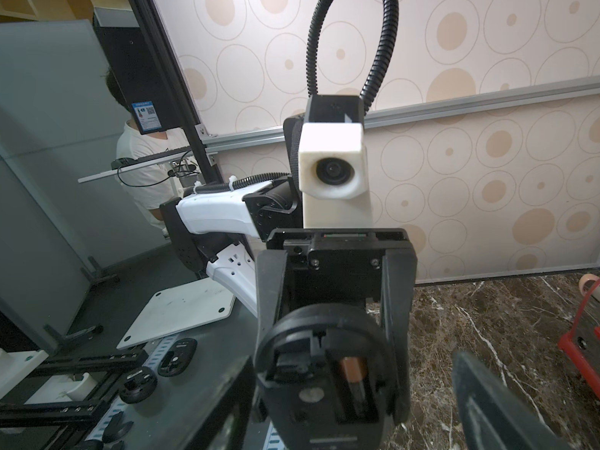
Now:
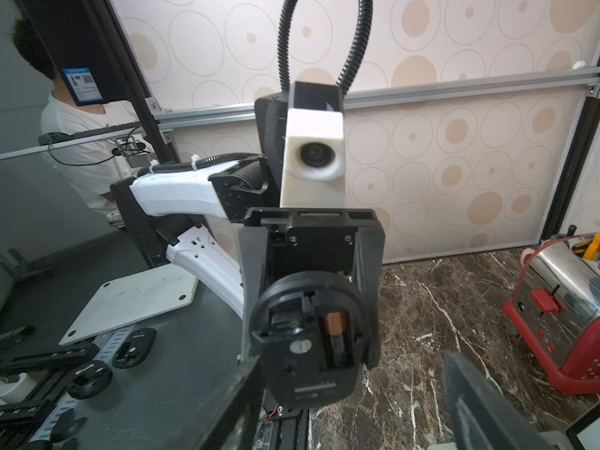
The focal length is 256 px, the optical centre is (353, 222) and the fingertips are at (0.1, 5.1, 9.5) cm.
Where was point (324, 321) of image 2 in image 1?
[340, 365]
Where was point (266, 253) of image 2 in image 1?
[284, 278]
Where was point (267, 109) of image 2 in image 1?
[294, 128]
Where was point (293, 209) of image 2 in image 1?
[317, 230]
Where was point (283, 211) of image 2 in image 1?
[306, 232]
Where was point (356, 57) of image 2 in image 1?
[381, 65]
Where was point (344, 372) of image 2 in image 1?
[366, 426]
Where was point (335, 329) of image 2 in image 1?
[353, 375]
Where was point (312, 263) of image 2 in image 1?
[337, 288]
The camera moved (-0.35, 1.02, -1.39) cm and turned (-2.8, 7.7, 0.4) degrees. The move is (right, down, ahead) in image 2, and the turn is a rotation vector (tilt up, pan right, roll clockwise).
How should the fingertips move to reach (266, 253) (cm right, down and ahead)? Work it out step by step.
In image 1: (284, 278)
Lens distortion: small, but non-square pixels can throw off triangulation
Depth ≈ 15.9 cm
Right of the camera = (x − centre x) × depth / focal length = (266 − 353) × 15.9 / 256 = -5.4 cm
Down from the camera = (y − centre y) × depth / focal length = (253 − 222) × 15.9 / 256 = 1.9 cm
From the fingertips = (right, down, depth) − fingertips = (-5.4, 1.9, 15.9) − (0.1, 5.1, 9.5) = (-5.5, -3.2, 6.4) cm
If I closed now, would that point be between the fingertips? no
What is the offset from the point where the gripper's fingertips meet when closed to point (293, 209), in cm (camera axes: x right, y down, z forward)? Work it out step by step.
In image 1: (317, 230)
Lens distortion: small, but non-square pixels can throw off triangulation
Depth ≈ 19.5 cm
Right of the camera = (x − centre x) × depth / focal length = (293 − 353) × 19.5 / 256 = -4.6 cm
Down from the camera = (y − centre y) × depth / focal length = (209 − 222) × 19.5 / 256 = -1.0 cm
From the fingertips = (right, down, depth) − fingertips = (-4.6, -1.0, 19.5) − (0.1, 5.1, 9.5) = (-4.7, -6.1, 10.0) cm
If I closed now, would that point be between the fingertips? no
